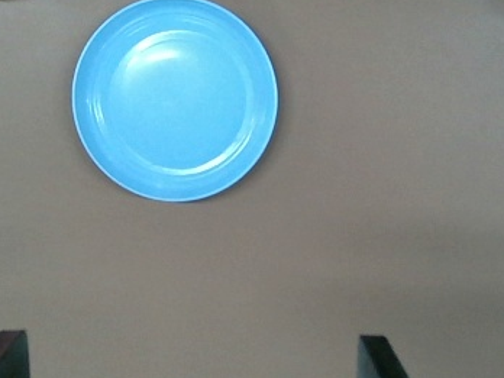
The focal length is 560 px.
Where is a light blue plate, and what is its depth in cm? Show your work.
Pixel: (175, 97)
Opposite edges: (71, 98), (278, 98)
Apparent span = 278 − 71 = 207 px
Physical span ≈ 20.2 cm
Distance = focal length × physical span ÷ apparent span = 560 × 20.2 ÷ 207 = 54.6 cm
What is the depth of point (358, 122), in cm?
56.6
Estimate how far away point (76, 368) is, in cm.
59.6
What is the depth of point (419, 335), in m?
0.587
